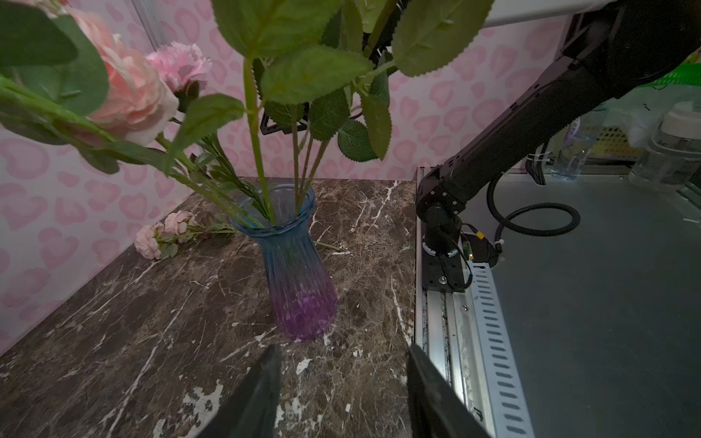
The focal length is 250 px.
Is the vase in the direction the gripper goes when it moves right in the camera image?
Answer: no
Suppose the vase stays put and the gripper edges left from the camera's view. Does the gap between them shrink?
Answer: yes
